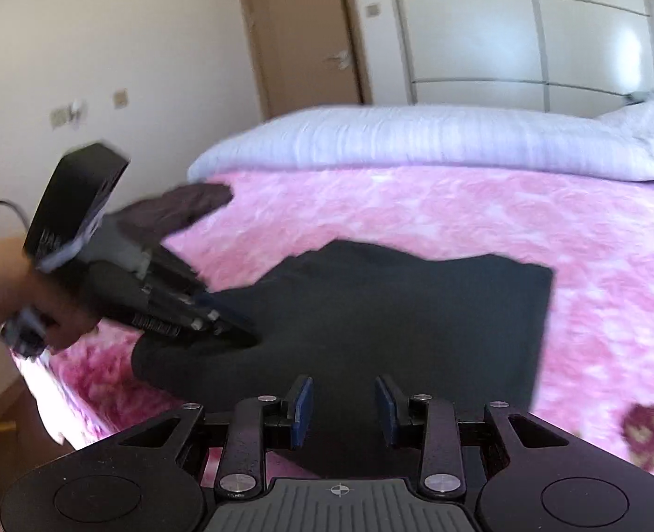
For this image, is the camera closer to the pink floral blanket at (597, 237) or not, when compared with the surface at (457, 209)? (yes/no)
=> Yes.
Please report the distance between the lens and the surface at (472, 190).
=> Approximately 592 millimeters.
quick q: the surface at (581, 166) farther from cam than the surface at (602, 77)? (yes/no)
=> No.
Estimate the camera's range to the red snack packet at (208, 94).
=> I can't spot any red snack packet.
